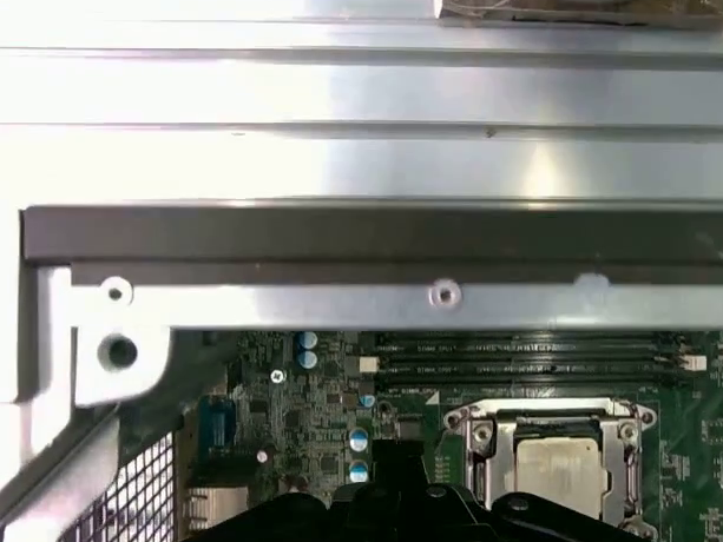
**Question:** Could you tell me how far apart the spot at 201,437 and the spot at 447,531 really are? No need to be exact. Tell me briefly.
**Answer:** The distance is about 6 inches.

**Question:** Give the 3D distance separating the cpu cover @ 545,417 and the case wall @ 380,233. No need to be exact. Tell me briefly.
**Answer:** roughly 7 inches

**Question:** What distance is the case wall @ 380,233 from the camera at? No need to be exact. Tell me briefly.
**Answer:** I'd say 3 inches.

**Question:** Who's closer to the camera, the spot at 140,223 or the spot at 201,437? Tell me briefly.
**Answer:** That's the spot at 140,223.

